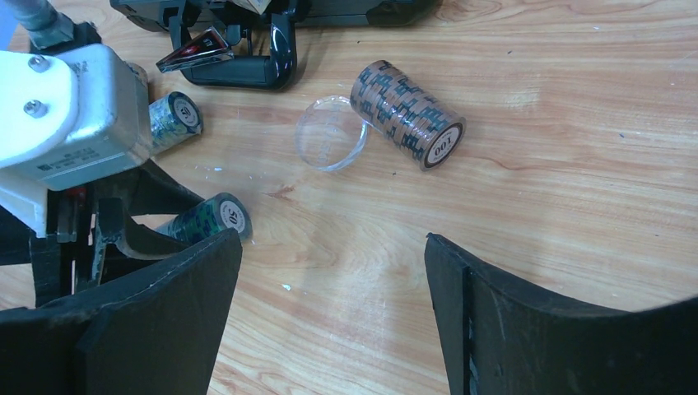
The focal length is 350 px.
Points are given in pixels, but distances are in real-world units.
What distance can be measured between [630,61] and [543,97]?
48mm

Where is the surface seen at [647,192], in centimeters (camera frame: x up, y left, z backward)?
(0.1, -15.8, -18.3)

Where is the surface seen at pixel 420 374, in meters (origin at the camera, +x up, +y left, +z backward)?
(-0.104, -0.043, -0.204)

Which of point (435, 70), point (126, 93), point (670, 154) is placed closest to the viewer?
point (126, 93)

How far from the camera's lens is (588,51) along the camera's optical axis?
0.211 metres

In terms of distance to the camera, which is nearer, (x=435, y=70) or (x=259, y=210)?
(x=435, y=70)

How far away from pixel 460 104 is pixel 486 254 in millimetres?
100

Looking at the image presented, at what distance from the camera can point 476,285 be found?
89 millimetres

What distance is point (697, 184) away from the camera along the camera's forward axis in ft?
0.576

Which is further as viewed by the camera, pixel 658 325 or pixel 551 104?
pixel 551 104

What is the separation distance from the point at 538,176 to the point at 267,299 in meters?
0.198

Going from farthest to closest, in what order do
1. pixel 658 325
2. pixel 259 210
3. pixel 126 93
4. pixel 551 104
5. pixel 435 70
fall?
pixel 259 210
pixel 435 70
pixel 551 104
pixel 126 93
pixel 658 325

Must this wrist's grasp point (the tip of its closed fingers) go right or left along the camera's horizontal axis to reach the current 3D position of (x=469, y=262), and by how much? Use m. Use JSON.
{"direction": "right", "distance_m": 0.042}

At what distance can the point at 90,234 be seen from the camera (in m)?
0.180

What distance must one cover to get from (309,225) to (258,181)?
0.062m

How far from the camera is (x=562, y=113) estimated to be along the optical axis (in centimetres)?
20.9

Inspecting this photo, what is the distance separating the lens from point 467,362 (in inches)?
3.75

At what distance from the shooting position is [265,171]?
0.286 meters

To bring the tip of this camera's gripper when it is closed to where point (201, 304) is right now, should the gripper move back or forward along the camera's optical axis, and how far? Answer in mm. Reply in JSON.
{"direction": "back", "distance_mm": 40}

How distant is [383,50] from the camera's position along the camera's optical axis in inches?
10.64

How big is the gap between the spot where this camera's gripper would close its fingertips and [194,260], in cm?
5.9

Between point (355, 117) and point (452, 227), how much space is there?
106mm

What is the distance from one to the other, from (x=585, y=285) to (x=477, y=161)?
0.089 m

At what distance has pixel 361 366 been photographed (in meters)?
0.219

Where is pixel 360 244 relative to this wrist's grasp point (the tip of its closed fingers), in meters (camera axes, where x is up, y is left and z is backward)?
(-0.015, -0.016, -0.089)

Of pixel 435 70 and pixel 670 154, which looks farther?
pixel 435 70

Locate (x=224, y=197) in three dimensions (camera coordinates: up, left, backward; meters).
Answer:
(-0.002, 0.087, -0.253)
